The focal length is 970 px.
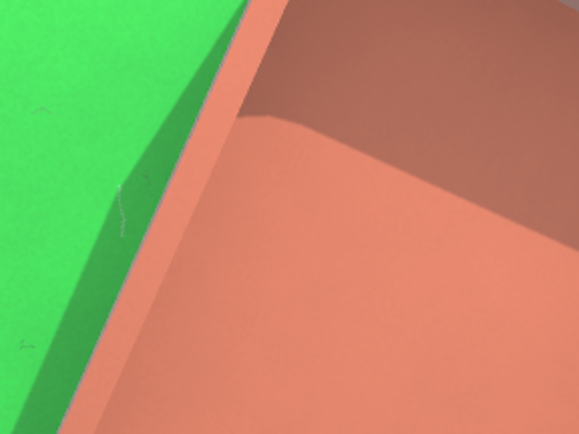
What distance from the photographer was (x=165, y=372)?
0.150m

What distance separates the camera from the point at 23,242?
0.148 metres

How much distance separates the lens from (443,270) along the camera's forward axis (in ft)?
0.498

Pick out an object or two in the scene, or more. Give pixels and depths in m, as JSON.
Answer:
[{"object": "tray", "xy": [483, 276], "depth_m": 0.153}]

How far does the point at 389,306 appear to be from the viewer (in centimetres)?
15.2

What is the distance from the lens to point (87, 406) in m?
0.134

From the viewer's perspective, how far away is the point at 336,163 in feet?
0.484
